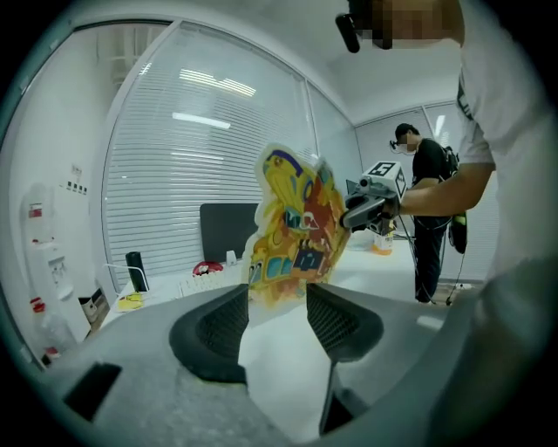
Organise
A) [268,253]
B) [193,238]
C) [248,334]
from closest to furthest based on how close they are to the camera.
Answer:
[268,253] < [248,334] < [193,238]

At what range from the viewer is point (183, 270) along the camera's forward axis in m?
0.436

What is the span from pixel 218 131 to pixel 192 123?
0.128 metres

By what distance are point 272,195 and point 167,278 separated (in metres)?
0.497

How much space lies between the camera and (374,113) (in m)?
1.429

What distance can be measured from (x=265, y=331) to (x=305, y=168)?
0.878 ft

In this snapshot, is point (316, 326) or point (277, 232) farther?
point (277, 232)

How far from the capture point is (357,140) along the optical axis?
5.830 ft

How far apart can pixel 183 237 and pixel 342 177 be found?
1478mm

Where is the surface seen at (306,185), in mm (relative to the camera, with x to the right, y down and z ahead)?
(35, -46, 166)

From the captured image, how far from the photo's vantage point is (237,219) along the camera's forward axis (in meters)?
0.546

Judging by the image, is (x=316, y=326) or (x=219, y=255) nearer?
(x=316, y=326)

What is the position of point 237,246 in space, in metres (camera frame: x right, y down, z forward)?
(-0.180, 0.111, 0.548)

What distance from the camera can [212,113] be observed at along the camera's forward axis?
0.496m

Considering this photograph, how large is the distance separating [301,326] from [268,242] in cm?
17.7

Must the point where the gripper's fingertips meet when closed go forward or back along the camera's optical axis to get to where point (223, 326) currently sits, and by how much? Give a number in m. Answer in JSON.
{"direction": "back", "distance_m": 0.051}

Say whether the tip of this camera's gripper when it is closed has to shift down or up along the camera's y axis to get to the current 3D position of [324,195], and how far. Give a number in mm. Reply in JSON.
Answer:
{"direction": "up", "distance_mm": 93}

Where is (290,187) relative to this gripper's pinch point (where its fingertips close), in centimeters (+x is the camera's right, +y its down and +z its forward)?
(0.6, -9.4, 4.3)

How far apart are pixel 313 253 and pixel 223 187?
51.1cm

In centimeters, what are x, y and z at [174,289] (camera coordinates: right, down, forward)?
(-30.7, 20.1, 30.2)

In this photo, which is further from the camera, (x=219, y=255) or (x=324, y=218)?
(x=219, y=255)

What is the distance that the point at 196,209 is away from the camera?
48.3cm

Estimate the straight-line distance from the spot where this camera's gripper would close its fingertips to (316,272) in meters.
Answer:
0.128

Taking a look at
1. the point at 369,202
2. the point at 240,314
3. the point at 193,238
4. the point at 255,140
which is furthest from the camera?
the point at 255,140

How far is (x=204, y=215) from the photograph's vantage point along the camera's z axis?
46.0cm

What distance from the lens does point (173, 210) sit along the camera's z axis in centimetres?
42.8

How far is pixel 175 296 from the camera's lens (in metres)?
0.268
